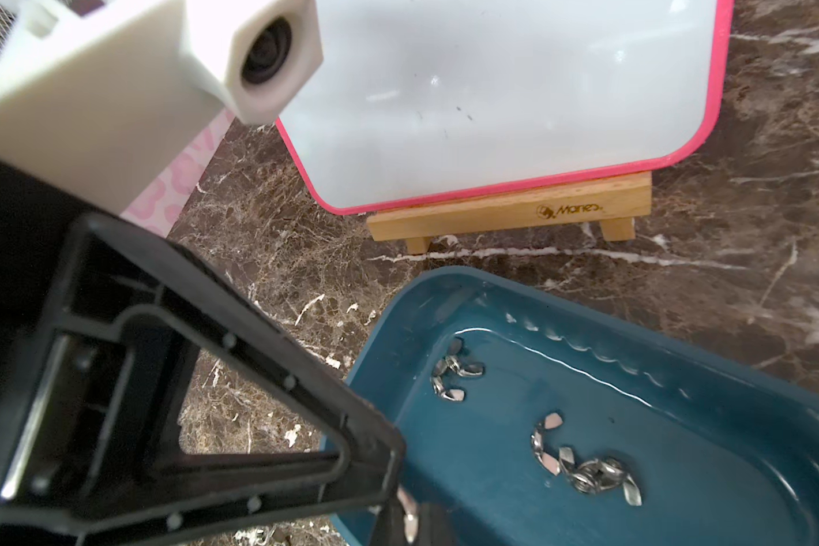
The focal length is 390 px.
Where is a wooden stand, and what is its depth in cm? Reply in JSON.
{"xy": [609, 200], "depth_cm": 22.3}
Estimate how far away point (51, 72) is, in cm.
7.7
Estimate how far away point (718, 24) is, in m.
0.17
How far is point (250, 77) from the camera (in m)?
0.10
